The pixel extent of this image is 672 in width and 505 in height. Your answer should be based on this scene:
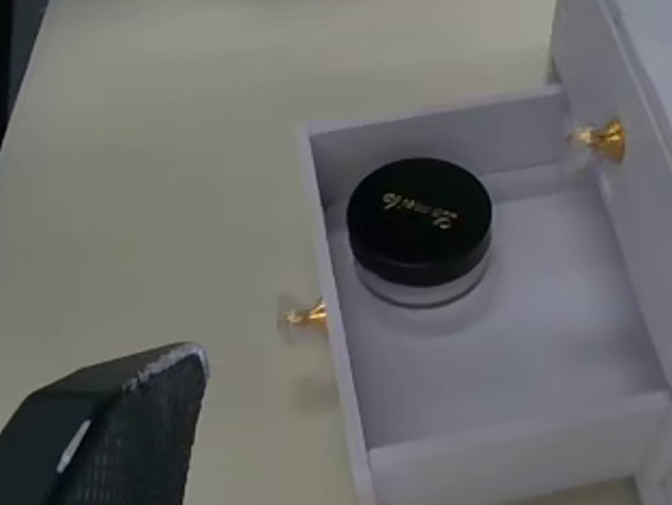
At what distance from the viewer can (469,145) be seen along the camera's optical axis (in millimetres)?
320

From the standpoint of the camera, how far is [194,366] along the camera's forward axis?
99 millimetres

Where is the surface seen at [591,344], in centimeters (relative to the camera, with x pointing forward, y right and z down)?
(29.0, 9.0, 3.2)

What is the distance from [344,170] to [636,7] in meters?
0.119

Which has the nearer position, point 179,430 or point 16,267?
point 179,430

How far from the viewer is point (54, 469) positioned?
67 mm

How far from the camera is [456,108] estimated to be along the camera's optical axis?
306 mm

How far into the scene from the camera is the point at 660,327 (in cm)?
23.5

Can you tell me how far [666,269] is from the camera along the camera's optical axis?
0.745ft

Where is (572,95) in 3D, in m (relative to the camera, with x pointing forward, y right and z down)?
(0.301, 0.085, -0.056)

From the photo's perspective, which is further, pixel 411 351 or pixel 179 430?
pixel 411 351

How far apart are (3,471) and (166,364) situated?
0.075ft

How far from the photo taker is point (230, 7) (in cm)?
45.3

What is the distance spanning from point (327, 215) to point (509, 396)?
0.099 metres

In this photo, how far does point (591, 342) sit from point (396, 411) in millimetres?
73

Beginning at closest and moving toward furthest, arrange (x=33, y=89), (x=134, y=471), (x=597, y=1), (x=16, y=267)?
(x=134, y=471), (x=597, y=1), (x=16, y=267), (x=33, y=89)

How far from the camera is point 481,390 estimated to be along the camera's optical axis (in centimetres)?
28.7

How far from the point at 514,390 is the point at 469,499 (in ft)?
0.148

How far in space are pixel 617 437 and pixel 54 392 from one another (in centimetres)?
20.2

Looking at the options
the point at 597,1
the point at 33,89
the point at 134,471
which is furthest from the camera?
the point at 33,89

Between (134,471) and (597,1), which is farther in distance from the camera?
(597,1)

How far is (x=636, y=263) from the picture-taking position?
9.89 inches

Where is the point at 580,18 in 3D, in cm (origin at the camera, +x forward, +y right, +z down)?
(28.1, 8.2, -7.9)
